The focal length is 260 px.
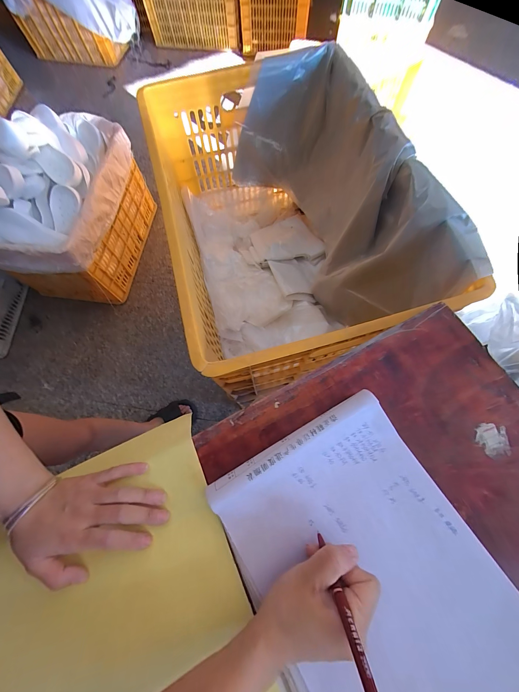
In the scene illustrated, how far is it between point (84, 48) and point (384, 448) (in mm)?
2630

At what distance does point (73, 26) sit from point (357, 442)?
8.167 ft

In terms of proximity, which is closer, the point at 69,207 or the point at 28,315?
the point at 69,207

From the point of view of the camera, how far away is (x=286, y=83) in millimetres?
625

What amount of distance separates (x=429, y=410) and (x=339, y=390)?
11.0 centimetres

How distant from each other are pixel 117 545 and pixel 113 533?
0.012 m

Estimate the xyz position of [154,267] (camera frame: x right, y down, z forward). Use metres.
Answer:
(-0.543, -0.403, 1.339)

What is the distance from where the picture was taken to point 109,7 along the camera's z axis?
4.405ft

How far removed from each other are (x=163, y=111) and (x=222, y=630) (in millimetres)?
951

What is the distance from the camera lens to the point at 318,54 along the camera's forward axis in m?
0.595

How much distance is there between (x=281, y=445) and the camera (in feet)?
0.935

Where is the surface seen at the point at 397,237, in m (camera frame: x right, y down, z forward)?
(0.255, -0.201, 0.480)

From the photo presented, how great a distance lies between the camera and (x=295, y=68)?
60.6cm

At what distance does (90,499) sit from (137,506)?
0.167 ft

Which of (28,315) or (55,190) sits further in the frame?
(28,315)

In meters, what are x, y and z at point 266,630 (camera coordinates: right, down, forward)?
(0.005, 0.233, 0.212)

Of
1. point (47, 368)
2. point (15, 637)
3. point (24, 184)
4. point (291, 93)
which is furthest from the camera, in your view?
point (47, 368)

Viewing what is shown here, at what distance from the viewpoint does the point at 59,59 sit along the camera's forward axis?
1750mm

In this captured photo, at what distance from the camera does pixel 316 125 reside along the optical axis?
2.291 ft

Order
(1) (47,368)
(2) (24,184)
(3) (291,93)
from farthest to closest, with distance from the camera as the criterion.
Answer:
(1) (47,368) > (2) (24,184) > (3) (291,93)

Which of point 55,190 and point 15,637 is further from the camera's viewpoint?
point 55,190

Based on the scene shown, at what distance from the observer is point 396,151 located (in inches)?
18.61

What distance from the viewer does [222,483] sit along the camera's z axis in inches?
10.92
